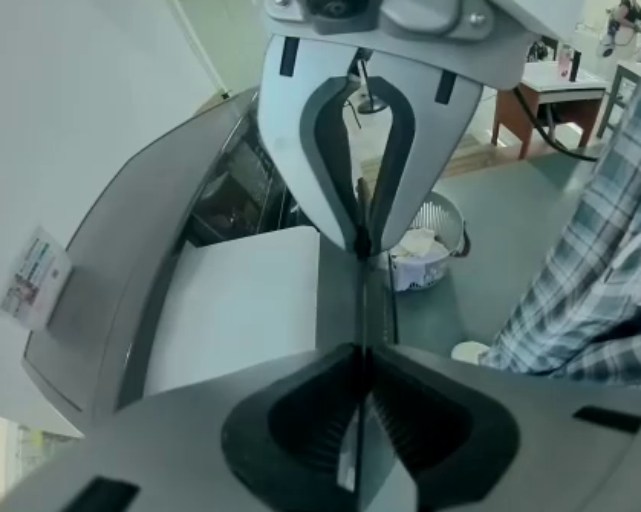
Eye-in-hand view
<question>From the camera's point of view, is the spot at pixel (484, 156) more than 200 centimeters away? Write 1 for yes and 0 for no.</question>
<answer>0</answer>
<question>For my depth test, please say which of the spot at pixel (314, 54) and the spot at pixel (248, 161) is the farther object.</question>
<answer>The spot at pixel (248, 161)</answer>
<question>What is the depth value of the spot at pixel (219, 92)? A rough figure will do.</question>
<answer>About 168 centimeters</answer>
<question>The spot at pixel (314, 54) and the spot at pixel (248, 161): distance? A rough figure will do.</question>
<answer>About 27 centimeters</answer>
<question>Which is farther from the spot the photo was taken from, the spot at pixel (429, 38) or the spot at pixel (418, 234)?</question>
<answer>The spot at pixel (418, 234)</answer>
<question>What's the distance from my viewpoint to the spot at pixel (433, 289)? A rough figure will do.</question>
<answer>About 91 centimeters</answer>
